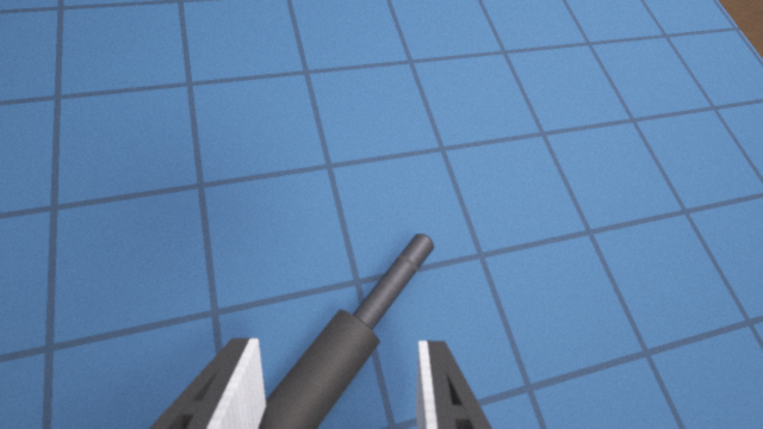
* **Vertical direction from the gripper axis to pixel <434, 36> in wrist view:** Up.
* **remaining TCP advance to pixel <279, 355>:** 1.5 centimetres.
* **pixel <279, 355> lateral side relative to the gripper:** Left.
